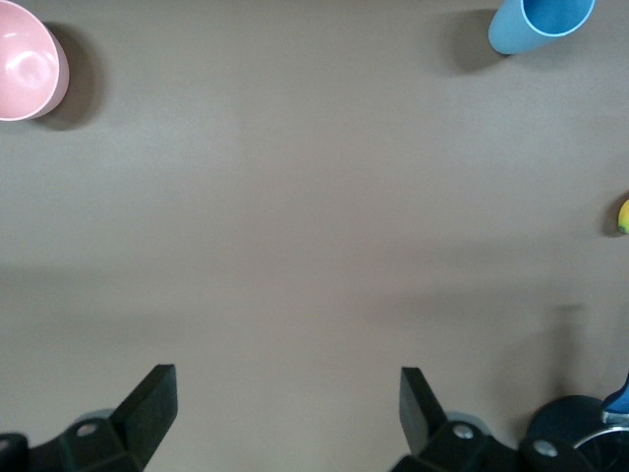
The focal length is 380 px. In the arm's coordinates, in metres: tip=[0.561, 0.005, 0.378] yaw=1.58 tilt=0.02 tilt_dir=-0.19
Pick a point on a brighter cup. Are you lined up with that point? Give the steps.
Brighter cup: at (525, 25)
Going straight down, the gripper lands at: (308, 243)
Offset right in the image ~ 0.235 m
Offset up in the image ~ 0.248 m
Image right, in the arm's axes = (cos(yaw), sin(yaw)) = (cos(1.58), sin(1.58)) = (-0.009, 1.000)
Image up, in the arm's axes = (-sin(yaw), cos(yaw)) = (-1.000, -0.009)
Move = offset right * image right + offset up * image up = 0.235 * (-0.009, 1.000) + 0.248 * (-1.000, -0.009) = (-0.250, 0.233) m
Goal = tip + move = (0.561, 0.005) + (-0.250, 0.233) = (0.311, 0.238) m
Length of the move = sqrt((-0.250)**2 + 0.233**2) = 0.342 m
Lined up (within 0.02 m)? 0.342 >= 0.02, so no
